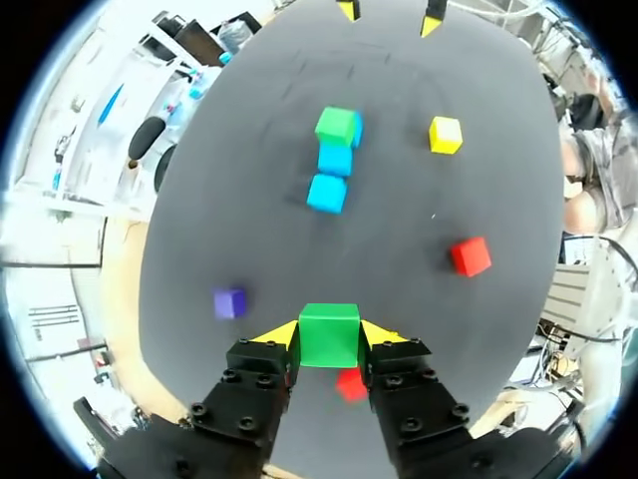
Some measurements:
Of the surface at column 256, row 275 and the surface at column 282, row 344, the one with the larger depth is the surface at column 256, row 275.
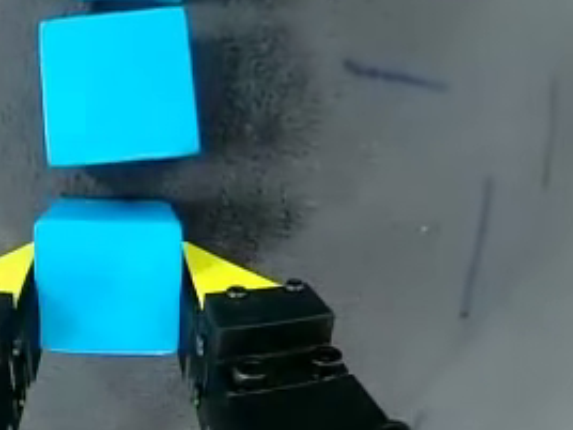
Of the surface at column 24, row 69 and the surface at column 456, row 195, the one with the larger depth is the surface at column 456, row 195.
